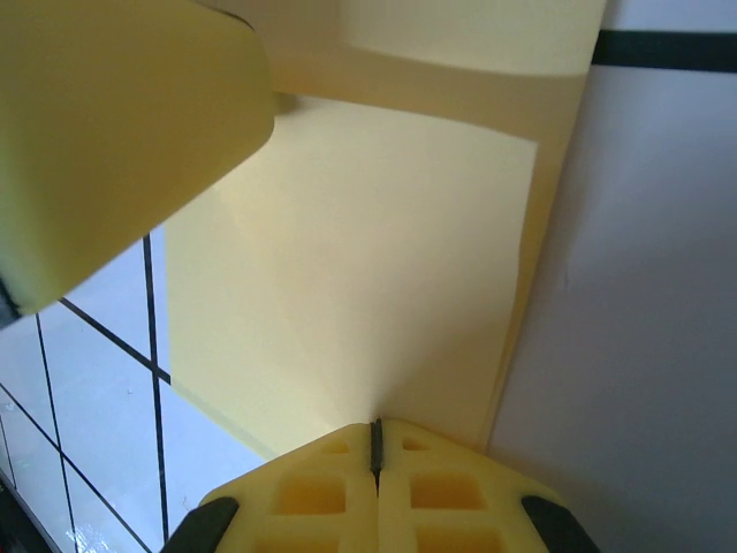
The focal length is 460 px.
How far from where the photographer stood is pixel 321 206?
0.295 ft

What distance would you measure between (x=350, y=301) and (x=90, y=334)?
13.6cm

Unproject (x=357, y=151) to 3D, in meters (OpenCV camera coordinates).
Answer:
(-0.002, -0.023, 0.082)

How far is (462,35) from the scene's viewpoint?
0.217 ft

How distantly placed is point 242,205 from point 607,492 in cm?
9.0

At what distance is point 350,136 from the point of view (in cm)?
8.2

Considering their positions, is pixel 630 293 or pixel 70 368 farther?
pixel 70 368

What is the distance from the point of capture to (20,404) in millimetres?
265

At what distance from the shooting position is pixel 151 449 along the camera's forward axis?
16.8 cm

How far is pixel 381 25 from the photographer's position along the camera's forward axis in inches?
2.88

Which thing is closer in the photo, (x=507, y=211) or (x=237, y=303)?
(x=507, y=211)

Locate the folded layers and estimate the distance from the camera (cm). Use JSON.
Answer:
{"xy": [369, 265], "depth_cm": 8.7}

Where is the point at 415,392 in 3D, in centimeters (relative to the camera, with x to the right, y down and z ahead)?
(0.9, 2.1, 8.7)

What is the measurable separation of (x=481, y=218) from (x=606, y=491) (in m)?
0.047

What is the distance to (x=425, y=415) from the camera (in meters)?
0.087

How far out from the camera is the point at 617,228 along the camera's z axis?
60mm

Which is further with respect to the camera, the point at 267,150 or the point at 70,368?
the point at 70,368

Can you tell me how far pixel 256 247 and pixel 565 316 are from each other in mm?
68
